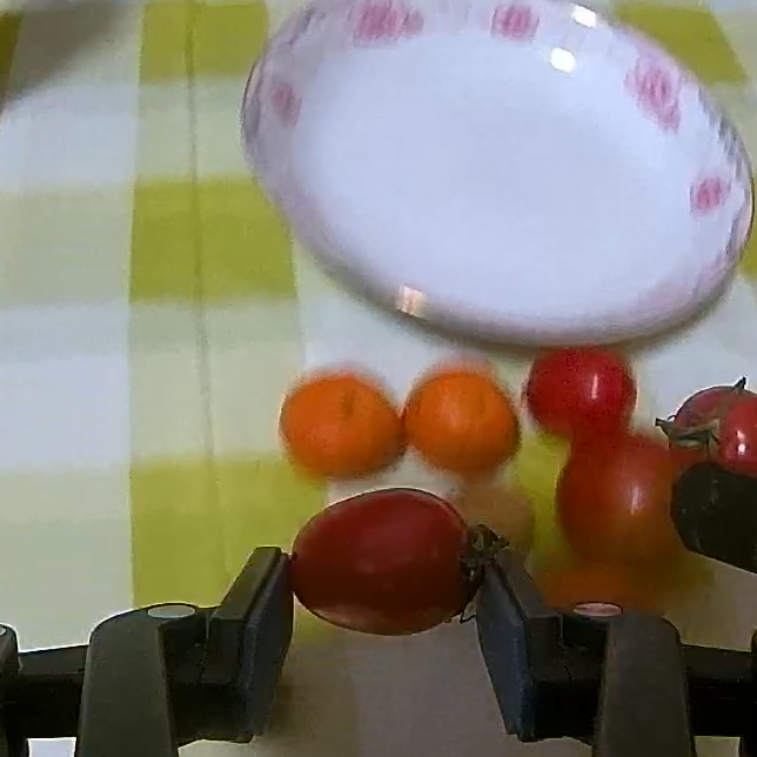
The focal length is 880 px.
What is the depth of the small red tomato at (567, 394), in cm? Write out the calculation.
Actual size: about 3.2 cm
Opposite edges: (527, 405), (633, 378)
Size in the image = sqrt((633 - 527)^2 + (405 - 378)^2) = 109 px
Distance from the camera = focal length * actual size / size in the image = 880 * 3.2 / 109 = 25.8 cm
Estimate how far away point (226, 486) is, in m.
0.240
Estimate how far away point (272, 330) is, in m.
0.271
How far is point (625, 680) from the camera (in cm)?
8.6
